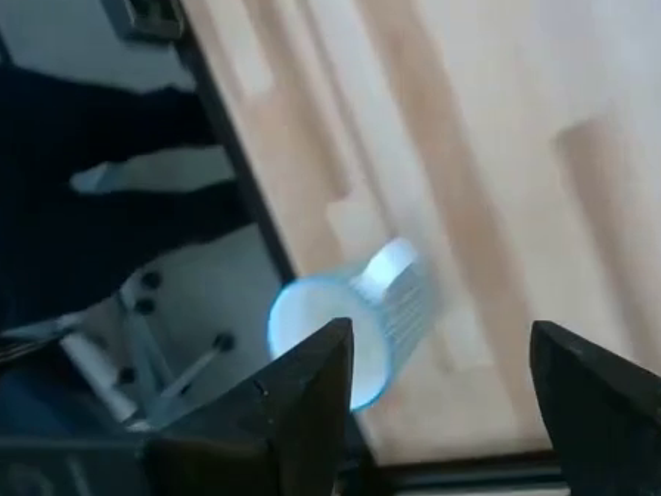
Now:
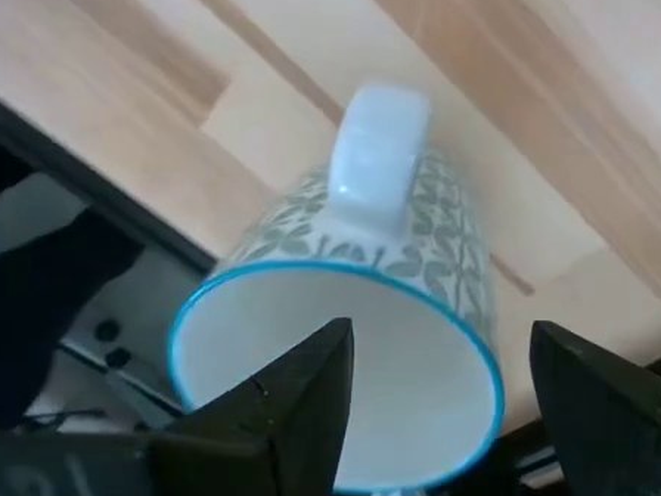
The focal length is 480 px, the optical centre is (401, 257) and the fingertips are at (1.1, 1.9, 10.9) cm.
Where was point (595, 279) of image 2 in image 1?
[482, 383]
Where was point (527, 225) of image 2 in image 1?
[458, 332]
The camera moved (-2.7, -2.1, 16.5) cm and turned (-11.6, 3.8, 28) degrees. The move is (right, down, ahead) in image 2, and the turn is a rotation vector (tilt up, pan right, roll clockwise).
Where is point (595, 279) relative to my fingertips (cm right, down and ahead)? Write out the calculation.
Match in image 1: (482, 383)
Lens distortion: small
Without the rotation = (482, 383) rotated by (11.6, -3.8, -28) degrees = (474, 243)
Disparity in x = 474 - 595 = -121 px
Pixels from centre = 474 - 401 = 73 px
Depth = (focal length * move right - pixels from centre * move ahead) / disparity = (480 * (-2.7) - 73 * 16.5) / (-121) = (-1296 - 1204.5) / (-121) = -2500.5 / (-121) = 20.7 cm
Right of the camera = (x - centre x) * depth / focal length = (595 - 401) * 20.7 / 480 = 8.4 cm
Down from the camera = (y - centre y) * depth / focal length = (279 - 257) * 20.7 / 480 = 0.9 cm
Offset = (right, down, depth) - fingertips = (8.4, 0.9, 20.7) - (1.1, 1.9, 10.9) = (7.3, -1.0, 9.8) cm
Would the fingertips close on that exact spot? no
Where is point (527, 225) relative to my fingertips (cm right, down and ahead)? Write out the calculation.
Match in image 1: (458, 332)
Lens distortion: small
Without the rotation = (458, 332) rotated by (11.6, -3.8, -28) degrees = (432, 210)
Disparity in x = 432 - 527 = -95 px
Pixels from centre = 432 - 401 = 31 px
Depth = (focal length * move right - pixels from centre * move ahead) / disparity = (480 * (-2.7) - 31 * 16.5) / (-95) = (-1296 - 511.5) / (-95) = -1807.5 / (-95) = 19.0 cm
Right of the camera = (x - centre x) * depth / focal length = (527 - 401) * 19.0 / 480 = 5.0 cm
Down from the camera = (y - centre y) * depth / focal length = (225 - 257) * 19.0 / 480 = -1.3 cm
Offset = (right, down, depth) - fingertips = (5.0, -1.3, 19.0) - (1.1, 1.9, 10.9) = (3.9, -3.2, 8.1) cm
Would the fingertips close on that exact spot? no
